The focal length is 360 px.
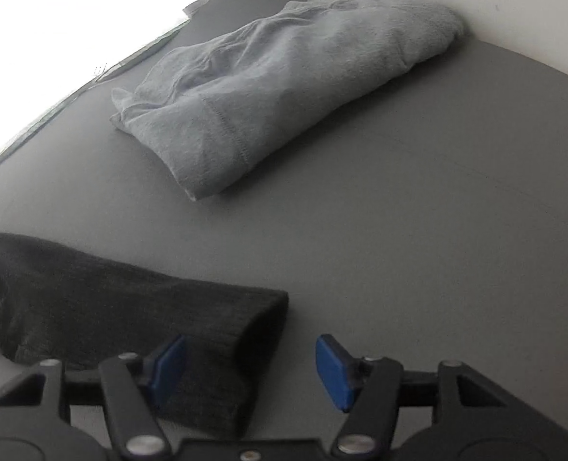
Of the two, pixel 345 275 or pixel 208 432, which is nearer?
pixel 208 432

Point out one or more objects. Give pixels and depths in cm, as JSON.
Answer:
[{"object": "folded light grey garment", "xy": [275, 92], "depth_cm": 26.1}]

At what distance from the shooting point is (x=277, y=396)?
16.1cm

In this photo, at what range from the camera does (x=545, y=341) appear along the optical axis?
148 mm

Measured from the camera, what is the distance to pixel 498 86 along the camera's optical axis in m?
0.287

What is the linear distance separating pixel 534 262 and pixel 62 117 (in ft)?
2.007

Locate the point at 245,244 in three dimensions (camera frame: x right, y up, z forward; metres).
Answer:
(-0.025, -0.009, 0.231)

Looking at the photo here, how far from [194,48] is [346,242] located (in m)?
0.303

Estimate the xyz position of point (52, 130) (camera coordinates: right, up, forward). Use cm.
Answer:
(-34.6, 15.8, 45.0)

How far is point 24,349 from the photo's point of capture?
18.9 cm

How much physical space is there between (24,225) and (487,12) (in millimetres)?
571

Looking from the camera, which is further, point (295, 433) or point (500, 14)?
point (500, 14)

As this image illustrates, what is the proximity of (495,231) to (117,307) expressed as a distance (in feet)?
0.748

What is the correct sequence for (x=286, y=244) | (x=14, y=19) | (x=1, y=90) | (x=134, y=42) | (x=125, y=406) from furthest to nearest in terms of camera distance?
(x=134, y=42)
(x=1, y=90)
(x=14, y=19)
(x=286, y=244)
(x=125, y=406)

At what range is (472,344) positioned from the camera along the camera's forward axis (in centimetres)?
15.9

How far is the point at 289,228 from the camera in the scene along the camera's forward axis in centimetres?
23.1

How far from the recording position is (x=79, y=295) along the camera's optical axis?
20.9 cm

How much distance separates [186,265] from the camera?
0.230m
